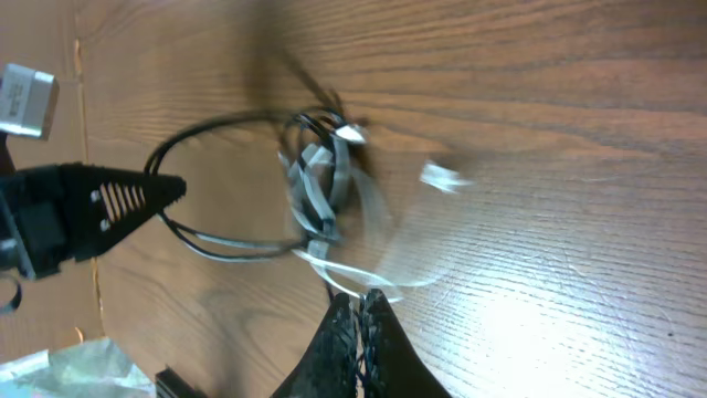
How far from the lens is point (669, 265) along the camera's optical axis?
18.1cm

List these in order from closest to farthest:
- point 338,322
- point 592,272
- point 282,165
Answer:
1. point 338,322
2. point 592,272
3. point 282,165

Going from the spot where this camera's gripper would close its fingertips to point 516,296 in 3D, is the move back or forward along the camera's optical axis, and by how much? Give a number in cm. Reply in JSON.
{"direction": "forward", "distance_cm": 13.6}

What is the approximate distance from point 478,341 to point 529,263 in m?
0.068

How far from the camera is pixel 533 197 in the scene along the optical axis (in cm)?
21.9

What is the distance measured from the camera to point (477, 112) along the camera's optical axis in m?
0.236

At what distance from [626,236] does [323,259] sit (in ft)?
0.771

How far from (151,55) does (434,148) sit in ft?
1.614

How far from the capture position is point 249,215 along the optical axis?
1.360ft

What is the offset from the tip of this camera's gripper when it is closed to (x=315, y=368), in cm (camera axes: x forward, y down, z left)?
(-3.5, -0.6, 0.6)

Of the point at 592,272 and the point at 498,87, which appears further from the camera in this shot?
the point at 498,87

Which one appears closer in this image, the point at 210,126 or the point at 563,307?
the point at 563,307

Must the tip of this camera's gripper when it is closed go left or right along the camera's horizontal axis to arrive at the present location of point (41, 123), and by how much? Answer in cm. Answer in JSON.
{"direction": "left", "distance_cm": 19.4}

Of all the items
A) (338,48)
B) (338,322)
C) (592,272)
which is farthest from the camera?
(338,48)

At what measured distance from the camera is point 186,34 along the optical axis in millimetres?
468

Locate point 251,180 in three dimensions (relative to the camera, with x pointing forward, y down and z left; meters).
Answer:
(0.406, -0.019, 0.112)

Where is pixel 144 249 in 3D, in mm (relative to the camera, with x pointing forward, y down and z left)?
(635, 92, 367)

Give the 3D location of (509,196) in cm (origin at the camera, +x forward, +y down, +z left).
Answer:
(22.8, -0.1, -10.2)

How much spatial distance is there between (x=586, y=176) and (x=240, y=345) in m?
0.426

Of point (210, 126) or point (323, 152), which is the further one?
point (210, 126)

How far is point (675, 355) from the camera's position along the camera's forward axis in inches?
7.19

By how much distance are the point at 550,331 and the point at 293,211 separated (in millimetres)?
240

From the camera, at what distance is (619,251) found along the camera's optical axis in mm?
194

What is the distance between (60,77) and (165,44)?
0.420 m

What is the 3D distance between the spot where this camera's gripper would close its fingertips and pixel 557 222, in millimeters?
171

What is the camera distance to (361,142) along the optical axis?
0.981ft

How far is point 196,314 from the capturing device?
528mm
